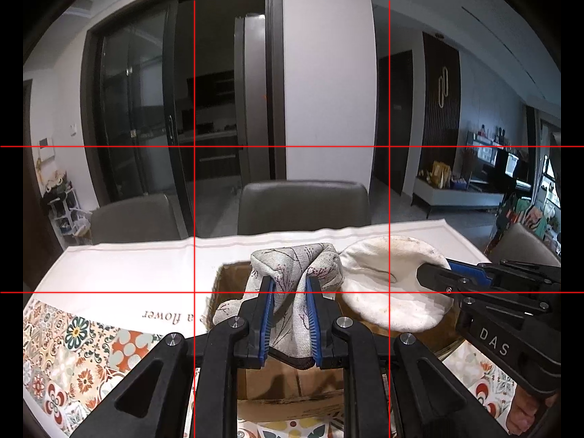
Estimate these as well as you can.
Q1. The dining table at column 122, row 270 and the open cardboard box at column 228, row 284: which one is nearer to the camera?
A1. The open cardboard box

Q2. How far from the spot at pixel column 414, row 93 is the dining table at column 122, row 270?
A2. 301.2 cm

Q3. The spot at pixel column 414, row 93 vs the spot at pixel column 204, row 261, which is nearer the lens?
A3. The spot at pixel column 204, row 261

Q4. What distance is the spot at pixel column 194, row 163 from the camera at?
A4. 296.7 cm

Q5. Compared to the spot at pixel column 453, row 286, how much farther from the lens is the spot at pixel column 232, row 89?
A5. 261.8 cm

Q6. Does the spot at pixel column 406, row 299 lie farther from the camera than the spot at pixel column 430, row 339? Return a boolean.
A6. False

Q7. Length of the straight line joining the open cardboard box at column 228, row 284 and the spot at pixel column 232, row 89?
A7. 336.0 cm

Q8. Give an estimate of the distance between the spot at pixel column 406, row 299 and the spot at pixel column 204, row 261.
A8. 42.3 cm

